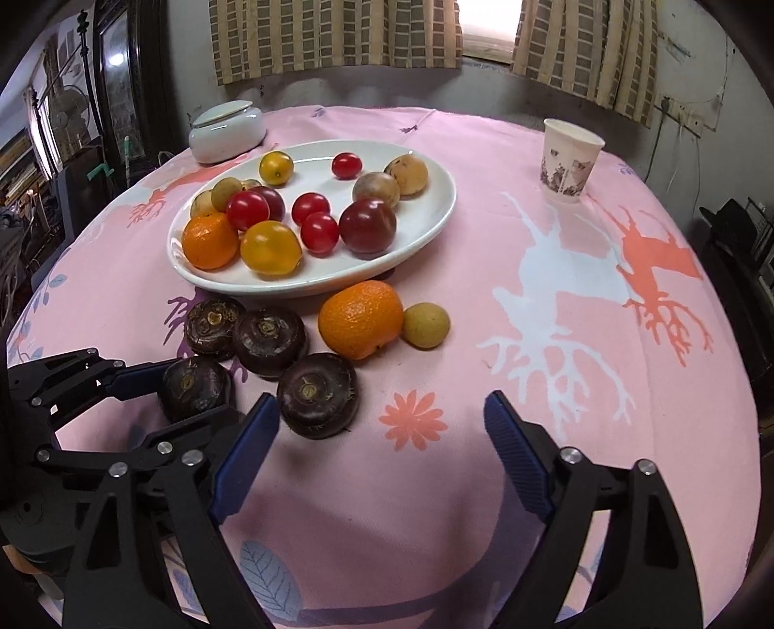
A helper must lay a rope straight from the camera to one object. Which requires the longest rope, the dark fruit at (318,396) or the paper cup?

the paper cup

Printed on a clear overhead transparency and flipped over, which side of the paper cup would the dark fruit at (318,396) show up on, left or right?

right

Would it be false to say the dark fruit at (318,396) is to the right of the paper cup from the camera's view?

yes

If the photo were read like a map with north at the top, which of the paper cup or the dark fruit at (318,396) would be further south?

the dark fruit

